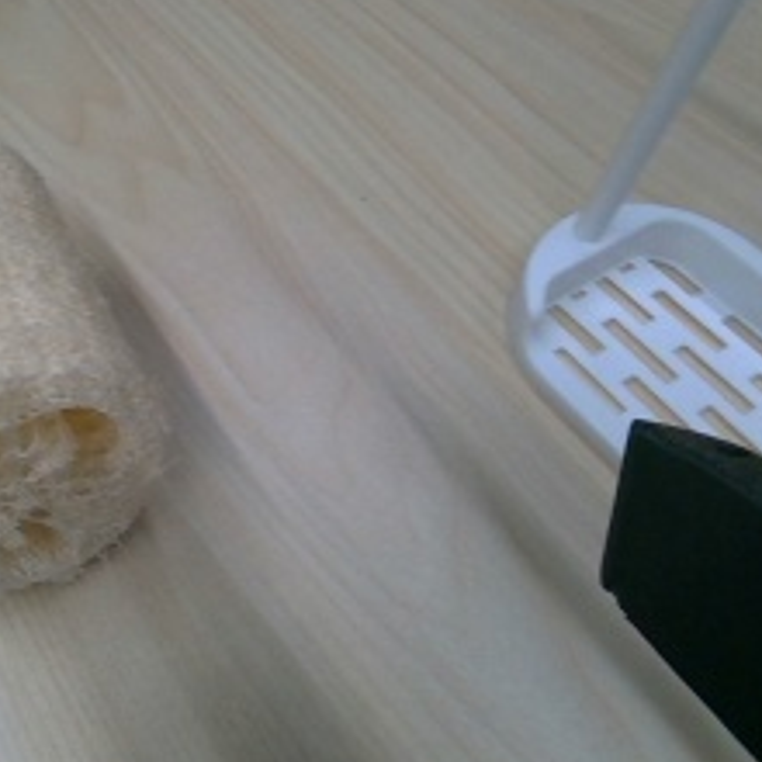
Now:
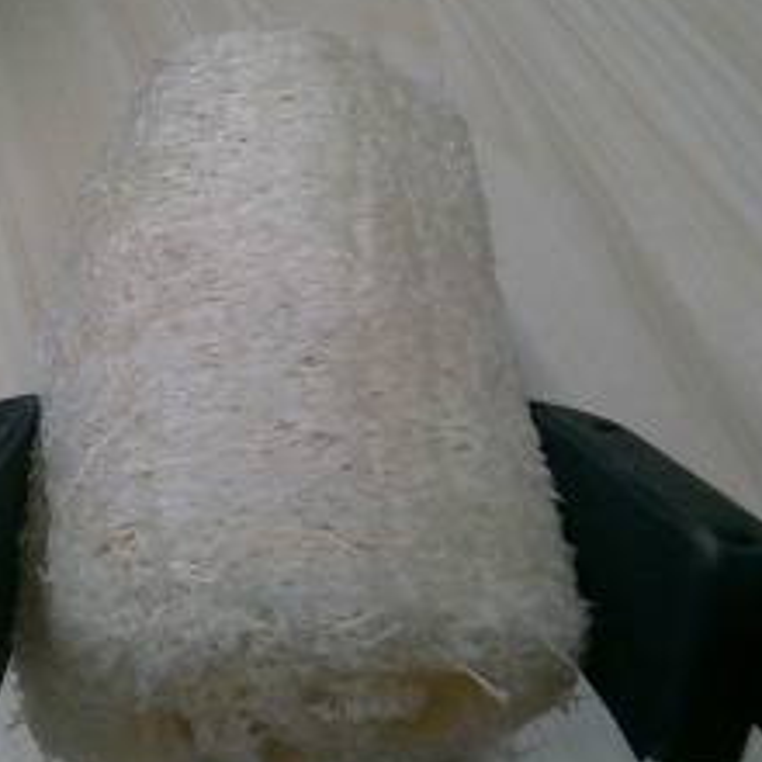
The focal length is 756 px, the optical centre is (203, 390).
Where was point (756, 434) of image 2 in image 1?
[333, 311]
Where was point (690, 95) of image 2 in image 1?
[291, 113]
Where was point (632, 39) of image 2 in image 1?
[253, 83]
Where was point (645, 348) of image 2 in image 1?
[264, 272]
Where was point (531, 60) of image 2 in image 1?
[187, 105]
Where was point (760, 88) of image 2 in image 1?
[334, 103]
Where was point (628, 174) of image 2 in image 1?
[252, 168]
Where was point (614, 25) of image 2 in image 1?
[242, 75]
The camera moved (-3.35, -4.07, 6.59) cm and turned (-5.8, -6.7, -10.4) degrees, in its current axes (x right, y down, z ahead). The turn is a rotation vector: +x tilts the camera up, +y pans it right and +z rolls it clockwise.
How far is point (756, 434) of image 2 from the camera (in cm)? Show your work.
In image 1: (333, 311)
Lens distortion: small
Corrected for the turn = (333, 311) rotated by (5.8, 6.7, 10.4) degrees = (448, 264)
Parallax in x = 448 - 756 = -308 px
Pixels from centre = 448 - 203 = 245 px
Depth = (focal length * move right - pixels from centre * move ahead) / parallax = (756 * (-3.35) - 245 * 6.59) / (-308) = (-2532.6 - 1614.55) / (-308) = -4147.15 / (-308) = 13.5 cm
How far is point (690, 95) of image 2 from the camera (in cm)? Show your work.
In image 1: (291, 113)
Lens distortion: small
Corrected for the turn = (291, 113) rotated by (5.8, 6.7, 10.4) degrees = (447, 45)
Parallax in x = 447 - 690 = -243 px
Pixels from centre = 447 - 203 = 244 px
Depth = (focal length * move right - pixels from centre * move ahead) / parallax = (756 * (-3.35) - 244 * 6.59) / (-243) = (-2532.6 - 1607.96) / (-243) = -4140.56 / (-243) = 17.0 cm
